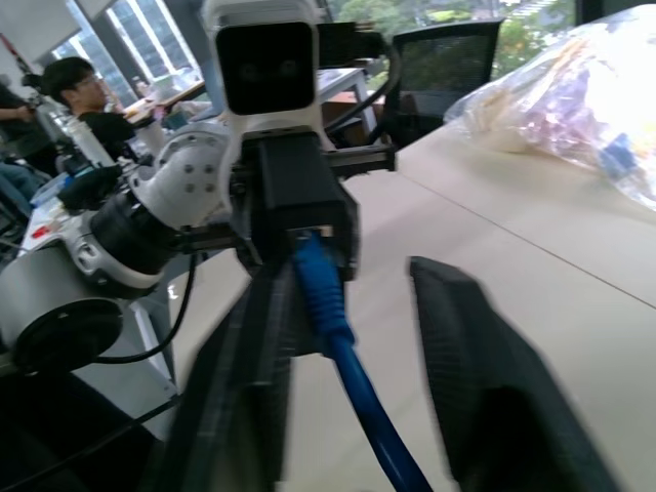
**From point (162, 202), how far is the box at (297, 183)?**
Measured in 3D, the distance from point (162, 202) to the box at (297, 183) is 5.7 in.

**From point (118, 328), how far is point (349, 220)?**
Measured in 3D, the distance from point (118, 328) to point (349, 220) is 8.4 in.

**From point (238, 56), how far is point (147, 171)?**
Measured in 3D, the distance from point (238, 56) to point (147, 171) is 5.6 in.

**From point (633, 163), how far is point (328, 281)?**
Measured in 3D, the distance from point (633, 163) to point (328, 281) is 16.5 in.

**What depth would a depth sensor at the camera report for the box at (297, 183)?**
Relative to the camera, the box at (297, 183) sits at a depth of 5.3 in.

